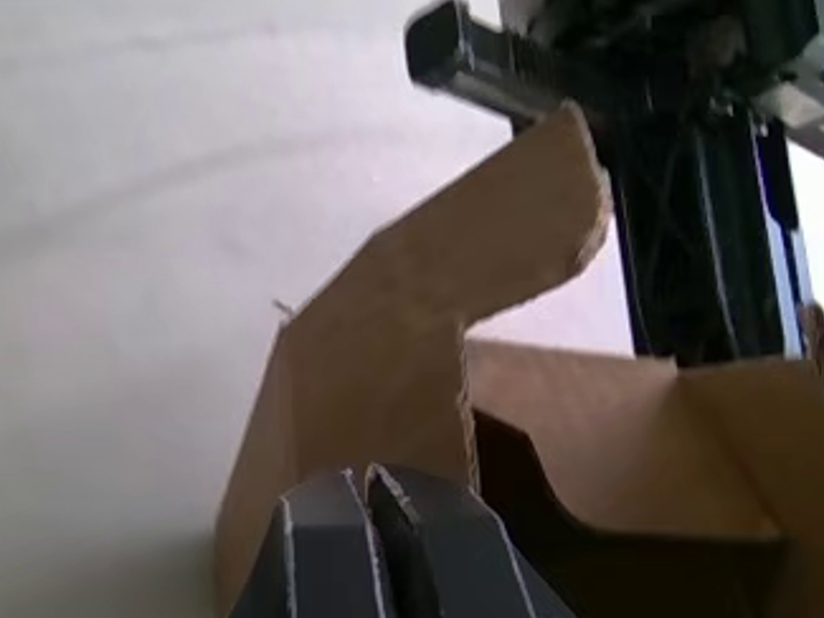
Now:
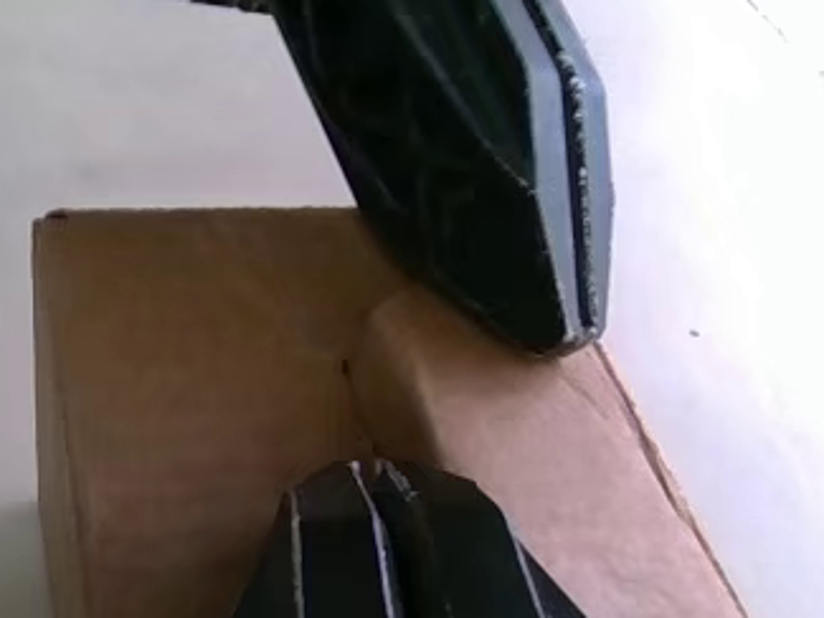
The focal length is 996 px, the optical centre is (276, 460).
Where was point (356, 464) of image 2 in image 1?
on the gripper
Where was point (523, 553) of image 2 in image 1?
on the gripper
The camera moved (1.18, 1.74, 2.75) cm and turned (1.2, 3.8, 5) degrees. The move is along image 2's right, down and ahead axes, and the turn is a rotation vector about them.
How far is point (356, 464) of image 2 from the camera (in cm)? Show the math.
Match in image 1: it moves with the camera, so can't triangulate
Depth ≈ 10.5 cm
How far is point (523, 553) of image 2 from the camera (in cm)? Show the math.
Match in image 1: it moves with the camera, so can't triangulate
Depth ≈ 8.4 cm
